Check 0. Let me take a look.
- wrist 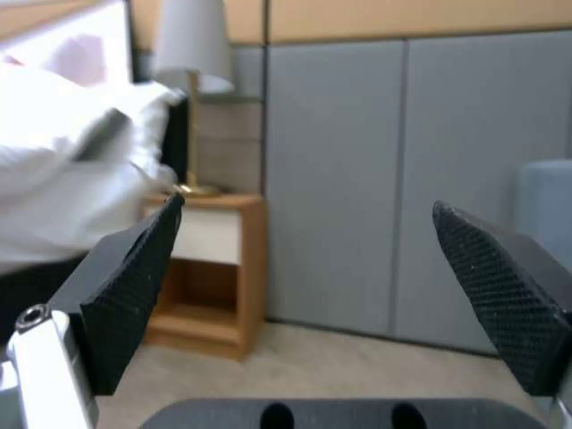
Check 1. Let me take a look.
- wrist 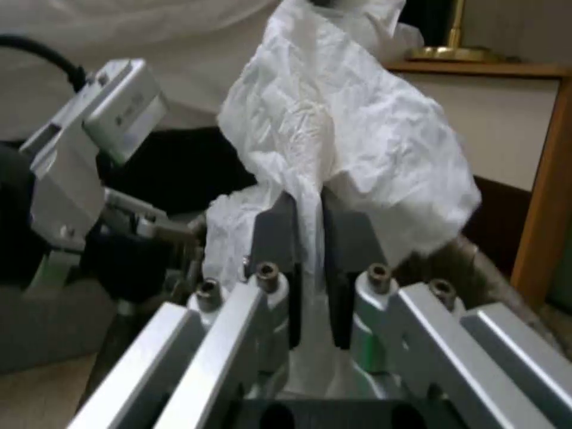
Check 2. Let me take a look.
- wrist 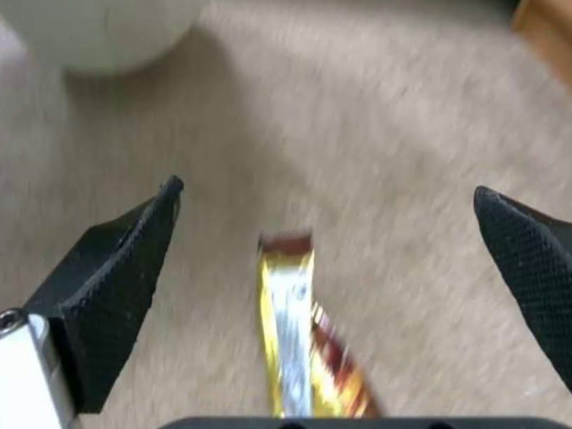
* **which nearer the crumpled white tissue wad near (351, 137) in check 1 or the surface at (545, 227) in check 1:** crumpled white tissue wad near (351, 137) in check 1
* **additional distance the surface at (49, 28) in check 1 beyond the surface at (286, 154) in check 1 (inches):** 9.7
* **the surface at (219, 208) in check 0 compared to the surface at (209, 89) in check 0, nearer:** surface at (219, 208) in check 0
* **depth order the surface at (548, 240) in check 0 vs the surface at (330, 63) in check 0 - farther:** surface at (330, 63) in check 0
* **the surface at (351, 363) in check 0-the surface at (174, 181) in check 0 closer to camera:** surface at (351, 363) in check 0
